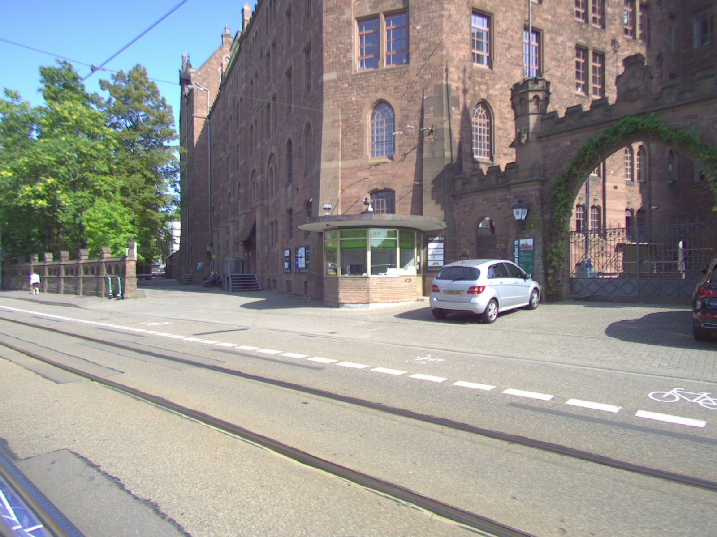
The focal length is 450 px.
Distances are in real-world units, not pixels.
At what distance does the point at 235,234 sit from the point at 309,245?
19.8 metres

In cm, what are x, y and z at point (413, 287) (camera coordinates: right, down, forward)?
(206, 69, 1679)

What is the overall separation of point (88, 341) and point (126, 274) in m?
14.9

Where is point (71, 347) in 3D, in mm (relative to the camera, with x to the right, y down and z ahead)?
(-5993, 1612, 9235)

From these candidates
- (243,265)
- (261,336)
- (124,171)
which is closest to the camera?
(261,336)

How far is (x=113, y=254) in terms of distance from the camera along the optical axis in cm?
2883

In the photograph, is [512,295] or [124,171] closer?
[512,295]

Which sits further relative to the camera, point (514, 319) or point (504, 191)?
point (504, 191)

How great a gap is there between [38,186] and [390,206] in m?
26.6

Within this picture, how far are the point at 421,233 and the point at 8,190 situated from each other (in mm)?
32693

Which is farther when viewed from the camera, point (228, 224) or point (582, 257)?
point (228, 224)

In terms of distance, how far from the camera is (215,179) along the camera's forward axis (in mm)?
48636

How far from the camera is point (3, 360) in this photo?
786 cm

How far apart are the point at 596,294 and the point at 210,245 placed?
43.9 m

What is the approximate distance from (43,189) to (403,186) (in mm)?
27668

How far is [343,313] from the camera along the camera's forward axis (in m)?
15.0

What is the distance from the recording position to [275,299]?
22773 mm

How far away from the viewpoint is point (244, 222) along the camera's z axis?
34537 millimetres

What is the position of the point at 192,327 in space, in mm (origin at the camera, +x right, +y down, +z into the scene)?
(-4880, 1691, 13040)

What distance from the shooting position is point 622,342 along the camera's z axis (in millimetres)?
8702

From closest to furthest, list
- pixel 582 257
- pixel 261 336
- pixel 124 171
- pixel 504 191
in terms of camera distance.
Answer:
1. pixel 261 336
2. pixel 582 257
3. pixel 504 191
4. pixel 124 171

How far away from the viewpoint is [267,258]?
2979 cm

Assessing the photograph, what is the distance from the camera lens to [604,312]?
1232cm
